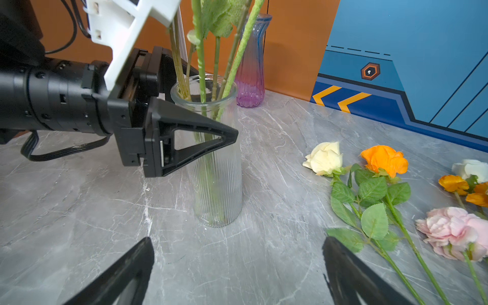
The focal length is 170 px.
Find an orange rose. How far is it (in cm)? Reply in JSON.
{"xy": [382, 157], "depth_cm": 33.4}
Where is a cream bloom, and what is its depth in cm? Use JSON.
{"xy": [324, 160], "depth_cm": 33.3}
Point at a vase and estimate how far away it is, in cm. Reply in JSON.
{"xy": [216, 170], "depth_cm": 21.4}
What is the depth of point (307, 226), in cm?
27.9
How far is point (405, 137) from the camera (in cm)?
45.3
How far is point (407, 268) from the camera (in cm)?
23.8
